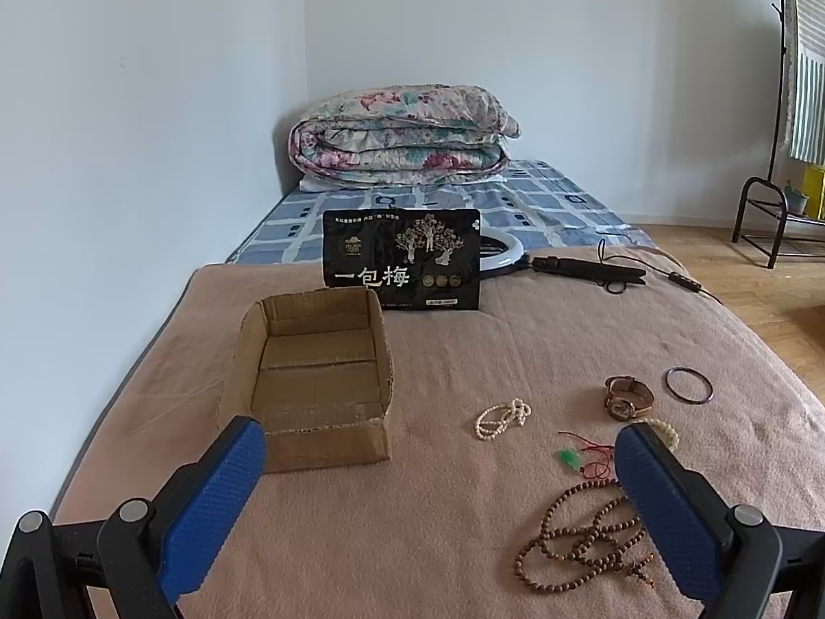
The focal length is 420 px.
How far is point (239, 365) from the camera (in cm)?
44.2
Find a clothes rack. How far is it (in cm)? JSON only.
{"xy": [797, 245], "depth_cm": 176.9}
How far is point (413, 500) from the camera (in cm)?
35.1
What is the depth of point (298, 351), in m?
0.539
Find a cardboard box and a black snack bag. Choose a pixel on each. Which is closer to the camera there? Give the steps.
Cardboard box: pixel (310, 369), depth ~ 50.9 cm
Black snack bag: pixel (420, 258), depth ~ 61.8 cm
Depths: 50.9 < 61.8
Closer to the camera: cardboard box
